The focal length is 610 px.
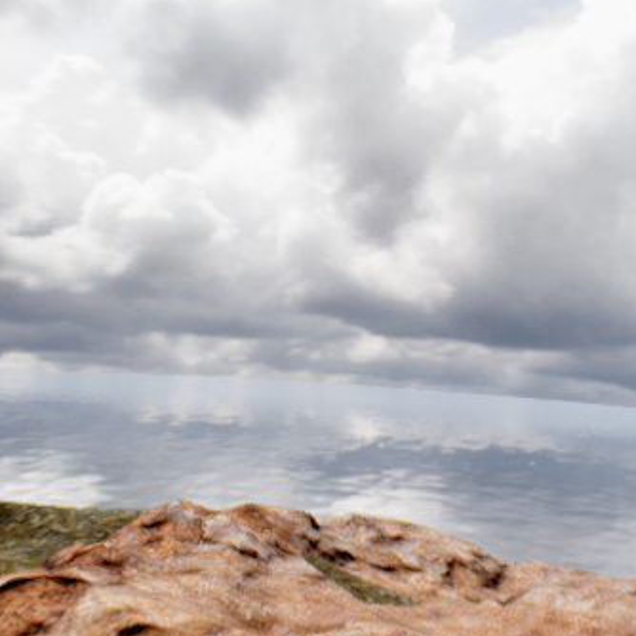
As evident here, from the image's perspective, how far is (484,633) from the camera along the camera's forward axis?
32.1 m

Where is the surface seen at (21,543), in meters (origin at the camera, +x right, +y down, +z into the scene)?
(-13.93, 10.62, 31.58)

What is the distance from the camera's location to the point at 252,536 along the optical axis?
101ft

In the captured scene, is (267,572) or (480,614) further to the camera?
(480,614)

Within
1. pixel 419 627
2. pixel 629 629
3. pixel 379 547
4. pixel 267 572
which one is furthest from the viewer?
pixel 379 547

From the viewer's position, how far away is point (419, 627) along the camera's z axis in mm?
30361

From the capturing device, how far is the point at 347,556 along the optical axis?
37.9 meters

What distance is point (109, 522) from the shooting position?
109ft

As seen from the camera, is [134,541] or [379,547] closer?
[134,541]

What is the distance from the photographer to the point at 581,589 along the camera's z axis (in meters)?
40.9

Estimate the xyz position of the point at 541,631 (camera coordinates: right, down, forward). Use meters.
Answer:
(11.41, 15.65, 32.38)

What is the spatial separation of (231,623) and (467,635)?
14680 mm

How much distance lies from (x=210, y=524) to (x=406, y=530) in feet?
68.0

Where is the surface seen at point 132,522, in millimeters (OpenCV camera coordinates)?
(-8719, 9696, 31295)

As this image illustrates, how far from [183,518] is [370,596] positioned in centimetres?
1100

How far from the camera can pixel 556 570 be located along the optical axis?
4912 centimetres

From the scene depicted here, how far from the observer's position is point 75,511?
34.1 meters

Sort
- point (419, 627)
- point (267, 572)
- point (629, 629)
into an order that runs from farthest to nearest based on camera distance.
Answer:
point (629, 629)
point (419, 627)
point (267, 572)

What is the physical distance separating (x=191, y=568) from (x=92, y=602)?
5.80m

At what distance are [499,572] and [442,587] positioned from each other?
6868mm

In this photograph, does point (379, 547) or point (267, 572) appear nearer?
point (267, 572)

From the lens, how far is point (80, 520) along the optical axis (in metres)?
33.3

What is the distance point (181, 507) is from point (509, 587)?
935 inches
